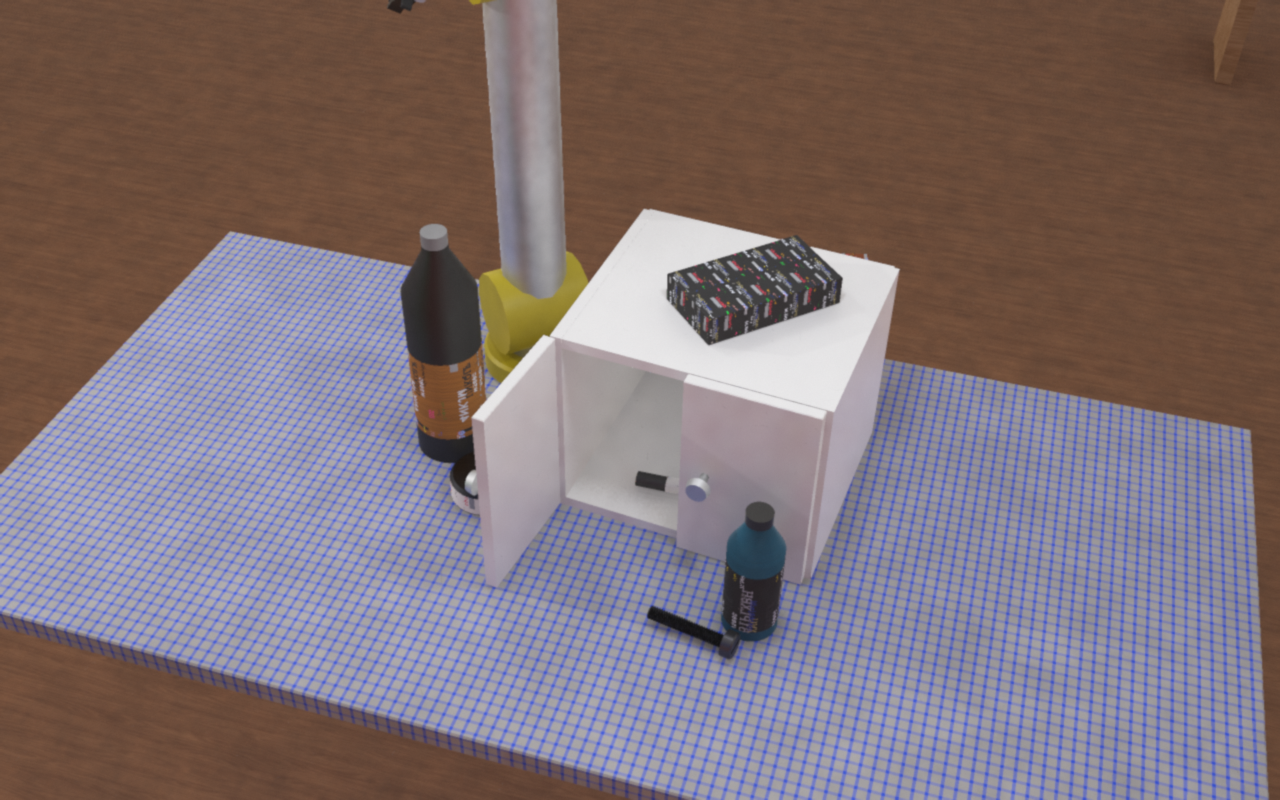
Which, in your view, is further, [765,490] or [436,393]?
[436,393]

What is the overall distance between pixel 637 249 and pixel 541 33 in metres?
0.267

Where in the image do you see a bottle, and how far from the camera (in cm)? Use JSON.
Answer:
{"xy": [753, 575], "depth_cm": 142.6}

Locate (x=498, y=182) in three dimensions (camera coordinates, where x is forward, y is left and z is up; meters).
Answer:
(1.653, 0.169, 0.260)

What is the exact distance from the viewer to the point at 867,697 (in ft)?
4.729

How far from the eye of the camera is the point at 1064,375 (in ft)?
10.553

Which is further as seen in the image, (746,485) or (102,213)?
(102,213)

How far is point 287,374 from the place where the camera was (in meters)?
1.823

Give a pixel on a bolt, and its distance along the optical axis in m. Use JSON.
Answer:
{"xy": [698, 631], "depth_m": 1.478}

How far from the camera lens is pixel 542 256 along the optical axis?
170.0 centimetres

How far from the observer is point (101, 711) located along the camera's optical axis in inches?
97.11

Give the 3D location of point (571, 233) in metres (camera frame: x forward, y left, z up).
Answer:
(3.630, 0.180, 0.437)

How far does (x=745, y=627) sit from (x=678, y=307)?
13.93 inches

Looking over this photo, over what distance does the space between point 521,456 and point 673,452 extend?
26.5cm

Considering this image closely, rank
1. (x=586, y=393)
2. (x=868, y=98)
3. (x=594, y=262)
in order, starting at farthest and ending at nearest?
(x=868, y=98) → (x=594, y=262) → (x=586, y=393)

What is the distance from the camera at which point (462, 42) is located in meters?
4.444

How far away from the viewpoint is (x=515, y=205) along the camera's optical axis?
165.2cm

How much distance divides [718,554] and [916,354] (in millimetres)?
1806

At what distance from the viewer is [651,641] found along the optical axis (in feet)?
4.900
